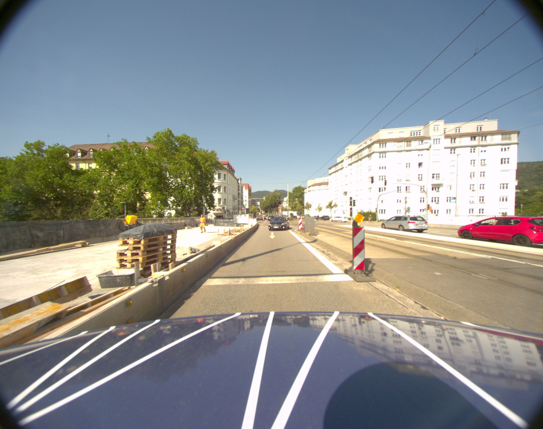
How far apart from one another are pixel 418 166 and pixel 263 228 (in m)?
44.9

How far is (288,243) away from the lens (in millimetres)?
11131

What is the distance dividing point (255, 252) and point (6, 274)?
7.87 meters

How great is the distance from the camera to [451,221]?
21886mm

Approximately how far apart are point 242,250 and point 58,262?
6.97 metres

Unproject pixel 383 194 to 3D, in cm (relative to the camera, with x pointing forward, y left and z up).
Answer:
(4787, -2773, 560)

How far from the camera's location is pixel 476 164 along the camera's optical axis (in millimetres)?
43674

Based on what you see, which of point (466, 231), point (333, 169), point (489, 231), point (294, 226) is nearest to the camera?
point (489, 231)

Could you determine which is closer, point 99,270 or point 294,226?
point 99,270

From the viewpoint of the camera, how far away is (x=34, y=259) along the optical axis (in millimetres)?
7754

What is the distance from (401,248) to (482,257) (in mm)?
2313

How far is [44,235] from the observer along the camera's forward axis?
9.37 m

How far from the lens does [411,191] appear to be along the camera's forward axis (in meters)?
46.4

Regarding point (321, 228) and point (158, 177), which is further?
point (158, 177)

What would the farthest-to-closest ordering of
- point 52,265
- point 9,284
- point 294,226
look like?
1. point 294,226
2. point 52,265
3. point 9,284

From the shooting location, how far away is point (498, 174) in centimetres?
4295

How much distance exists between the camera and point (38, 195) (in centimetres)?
3905

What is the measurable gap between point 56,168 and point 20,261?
150 feet

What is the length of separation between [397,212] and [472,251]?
46.5 meters

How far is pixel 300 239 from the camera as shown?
1219cm

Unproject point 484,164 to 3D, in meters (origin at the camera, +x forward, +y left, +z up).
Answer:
(43.42, -48.32, 11.91)

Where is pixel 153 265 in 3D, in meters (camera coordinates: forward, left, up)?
(5.06, 3.15, -1.28)
